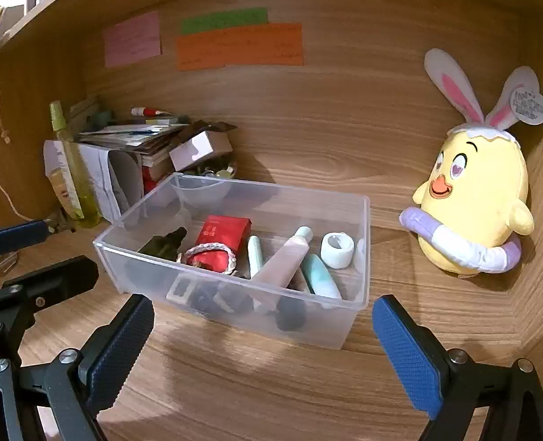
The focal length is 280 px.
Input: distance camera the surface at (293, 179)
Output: 432 millimetres.
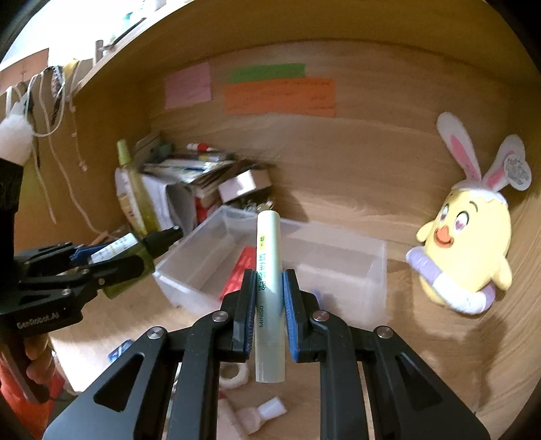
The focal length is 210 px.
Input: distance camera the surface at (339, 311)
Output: 245 millimetres.
